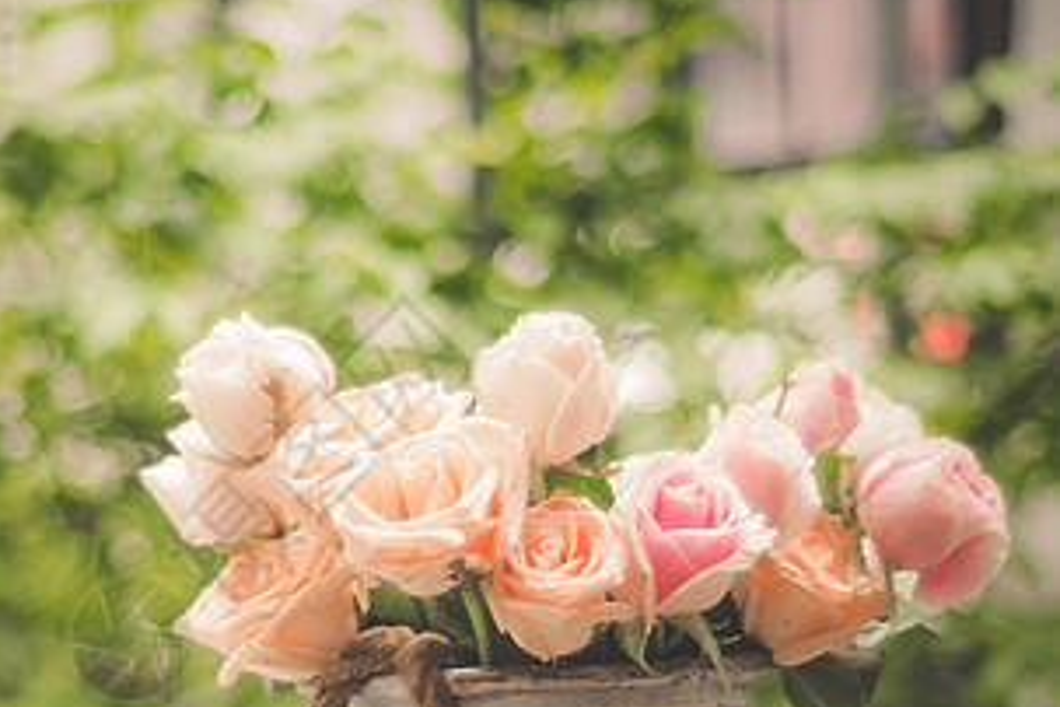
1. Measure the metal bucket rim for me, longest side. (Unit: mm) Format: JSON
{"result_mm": 165}
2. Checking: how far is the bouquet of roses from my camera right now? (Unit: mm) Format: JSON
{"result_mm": 882}
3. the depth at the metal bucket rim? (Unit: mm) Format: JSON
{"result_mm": 884}
